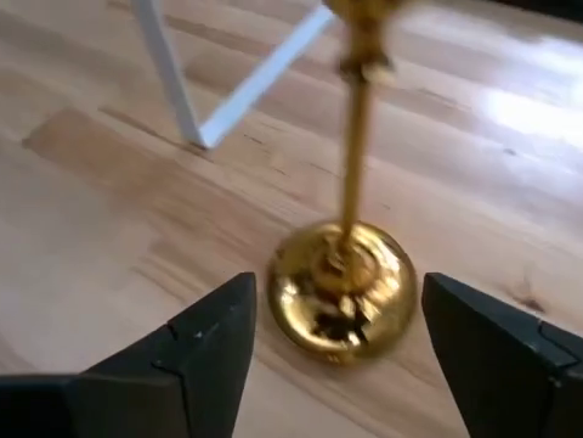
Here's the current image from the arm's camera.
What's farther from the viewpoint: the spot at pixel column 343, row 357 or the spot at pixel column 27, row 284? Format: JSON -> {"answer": "spot at pixel column 27, row 284"}
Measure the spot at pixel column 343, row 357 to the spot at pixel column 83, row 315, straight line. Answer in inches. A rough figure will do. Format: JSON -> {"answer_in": 5}
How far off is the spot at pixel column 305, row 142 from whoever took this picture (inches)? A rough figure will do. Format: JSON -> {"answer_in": 9}
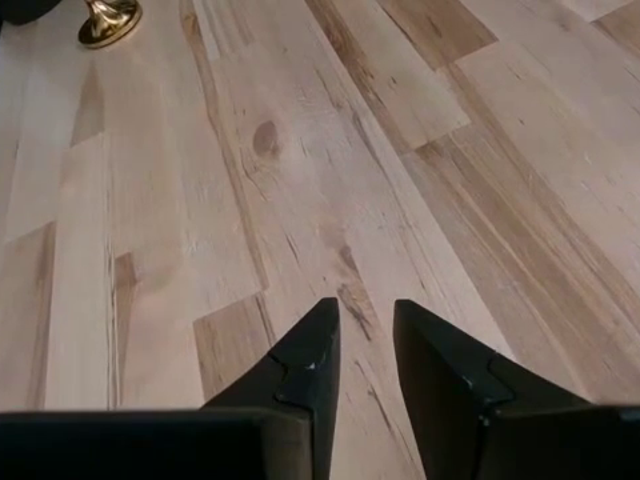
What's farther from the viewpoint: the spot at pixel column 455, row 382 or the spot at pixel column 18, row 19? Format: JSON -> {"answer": "spot at pixel column 18, row 19"}
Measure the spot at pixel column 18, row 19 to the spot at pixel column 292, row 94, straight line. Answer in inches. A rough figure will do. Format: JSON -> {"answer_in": 16}
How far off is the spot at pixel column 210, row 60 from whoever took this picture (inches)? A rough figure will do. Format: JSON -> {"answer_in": 14}
